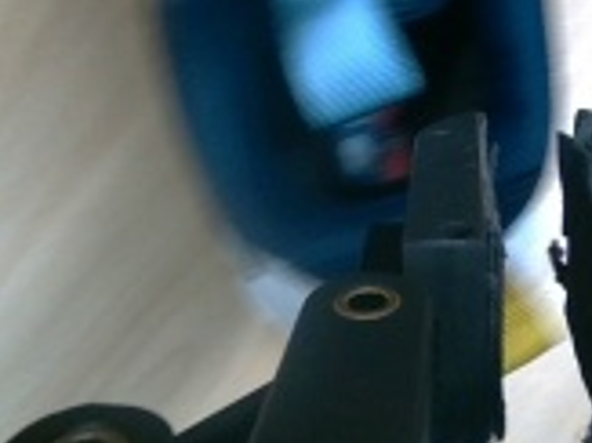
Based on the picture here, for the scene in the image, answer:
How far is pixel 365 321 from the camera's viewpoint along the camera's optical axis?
0.07 m

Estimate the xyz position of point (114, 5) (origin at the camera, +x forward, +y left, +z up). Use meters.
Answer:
(0.218, 0.045, 0.056)

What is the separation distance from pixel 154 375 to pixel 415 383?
6.53 inches

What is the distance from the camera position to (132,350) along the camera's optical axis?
0.22 m

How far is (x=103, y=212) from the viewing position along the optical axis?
0.726 ft

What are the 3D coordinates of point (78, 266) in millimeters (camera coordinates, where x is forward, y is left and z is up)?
(222, 54, -12)

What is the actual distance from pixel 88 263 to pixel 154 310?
0.067 ft

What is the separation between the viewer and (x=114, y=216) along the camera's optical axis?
221 mm

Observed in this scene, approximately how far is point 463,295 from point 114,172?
0.501 feet

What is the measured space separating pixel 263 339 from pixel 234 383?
0.01 m

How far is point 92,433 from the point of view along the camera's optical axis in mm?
67

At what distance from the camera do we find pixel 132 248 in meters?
0.22

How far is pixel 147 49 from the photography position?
8.60 inches

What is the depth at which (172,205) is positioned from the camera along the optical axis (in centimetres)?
22.0

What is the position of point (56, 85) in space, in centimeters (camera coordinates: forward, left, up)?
(22.0, 5.9, 3.5)

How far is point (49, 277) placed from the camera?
0.22 metres
